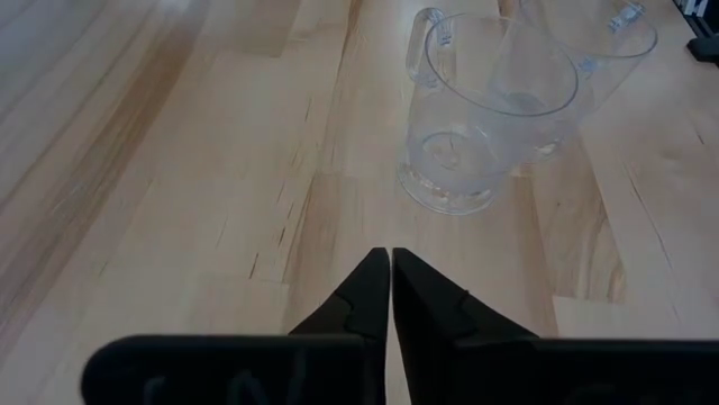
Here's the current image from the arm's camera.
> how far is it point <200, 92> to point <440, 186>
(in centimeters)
17.9 centimeters
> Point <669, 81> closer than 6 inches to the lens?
No
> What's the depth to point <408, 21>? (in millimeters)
328 millimeters
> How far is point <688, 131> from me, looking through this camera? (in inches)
11.1 inches
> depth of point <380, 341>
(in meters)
0.062 meters
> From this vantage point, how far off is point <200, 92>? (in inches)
10.0 inches
